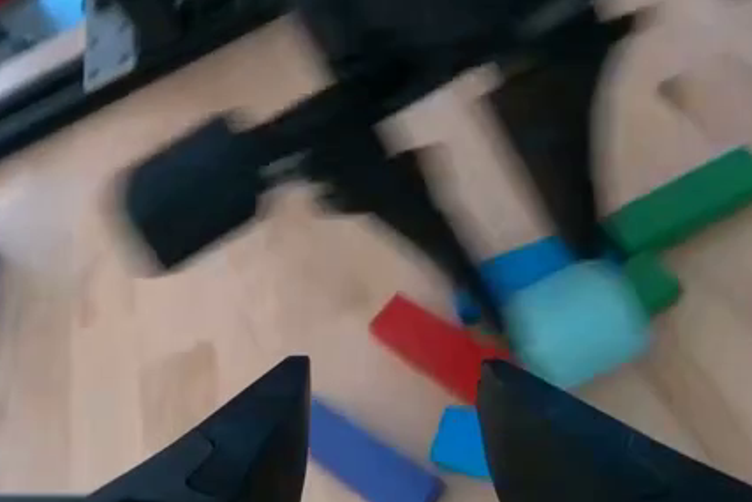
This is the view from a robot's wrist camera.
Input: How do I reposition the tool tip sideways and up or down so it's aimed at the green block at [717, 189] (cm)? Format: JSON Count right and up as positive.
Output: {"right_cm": 15.6, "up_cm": 1.2}
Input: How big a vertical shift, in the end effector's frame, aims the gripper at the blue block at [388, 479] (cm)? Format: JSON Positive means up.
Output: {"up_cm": -9.8}
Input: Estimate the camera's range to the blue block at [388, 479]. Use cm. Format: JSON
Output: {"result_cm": 23.6}
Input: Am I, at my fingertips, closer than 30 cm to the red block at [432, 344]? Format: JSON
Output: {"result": true}
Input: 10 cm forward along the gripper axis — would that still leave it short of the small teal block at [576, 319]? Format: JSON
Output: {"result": false}
